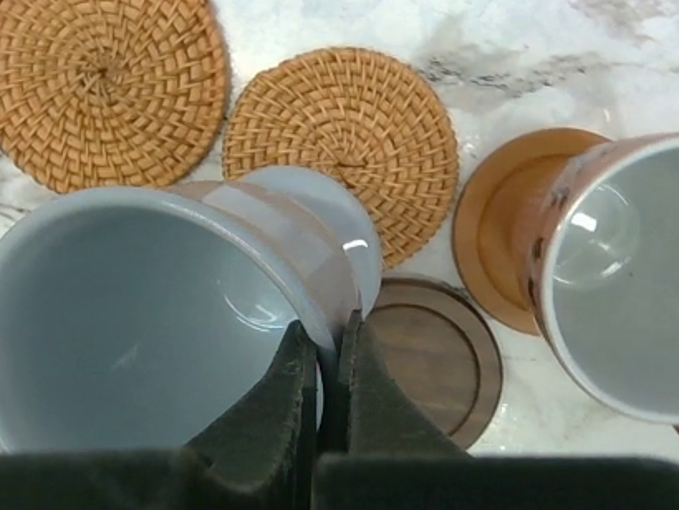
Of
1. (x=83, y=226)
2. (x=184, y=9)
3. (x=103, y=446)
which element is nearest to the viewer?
(x=83, y=226)

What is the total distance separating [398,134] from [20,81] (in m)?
0.160

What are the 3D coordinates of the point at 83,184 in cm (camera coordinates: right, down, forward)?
(-11.0, -3.0, 28.2)

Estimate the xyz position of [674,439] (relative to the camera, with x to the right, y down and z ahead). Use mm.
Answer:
(155, 85, 294)

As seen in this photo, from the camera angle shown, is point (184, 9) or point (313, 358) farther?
point (184, 9)

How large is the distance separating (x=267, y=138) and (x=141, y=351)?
124mm

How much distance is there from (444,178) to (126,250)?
15.0 centimetres

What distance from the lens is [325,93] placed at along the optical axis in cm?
26.9

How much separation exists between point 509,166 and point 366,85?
0.068 metres

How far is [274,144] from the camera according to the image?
0.899ft

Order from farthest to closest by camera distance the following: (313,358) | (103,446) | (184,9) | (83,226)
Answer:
(184,9) → (103,446) → (83,226) → (313,358)

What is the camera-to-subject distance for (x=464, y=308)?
28.2 centimetres

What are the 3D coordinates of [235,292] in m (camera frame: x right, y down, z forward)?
(-0.031, 0.011, 0.195)

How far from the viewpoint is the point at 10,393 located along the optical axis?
5.90 inches

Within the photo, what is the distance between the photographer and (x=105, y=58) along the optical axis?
27.2cm

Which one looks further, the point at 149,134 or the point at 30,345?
the point at 149,134

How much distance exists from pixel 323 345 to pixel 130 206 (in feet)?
0.154

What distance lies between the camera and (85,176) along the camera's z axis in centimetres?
28.1

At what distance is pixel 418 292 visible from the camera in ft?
0.924

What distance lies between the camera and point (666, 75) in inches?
10.49

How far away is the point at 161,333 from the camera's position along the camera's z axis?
0.182 meters

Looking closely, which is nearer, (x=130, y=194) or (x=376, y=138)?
(x=130, y=194)

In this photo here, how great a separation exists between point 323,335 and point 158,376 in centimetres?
7.3
